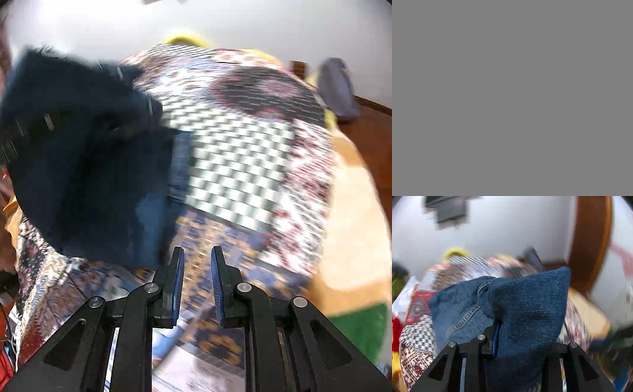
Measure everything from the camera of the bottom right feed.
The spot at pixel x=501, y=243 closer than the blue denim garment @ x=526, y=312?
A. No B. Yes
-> A
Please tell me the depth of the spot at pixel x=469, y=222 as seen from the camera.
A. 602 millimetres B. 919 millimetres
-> B
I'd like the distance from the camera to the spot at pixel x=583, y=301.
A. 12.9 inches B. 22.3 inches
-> A
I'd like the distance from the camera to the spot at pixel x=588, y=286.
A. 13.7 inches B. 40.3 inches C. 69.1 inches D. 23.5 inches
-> B
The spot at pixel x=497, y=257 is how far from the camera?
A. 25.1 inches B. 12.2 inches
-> A
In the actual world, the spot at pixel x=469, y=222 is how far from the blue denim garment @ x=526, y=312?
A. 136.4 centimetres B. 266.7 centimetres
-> A
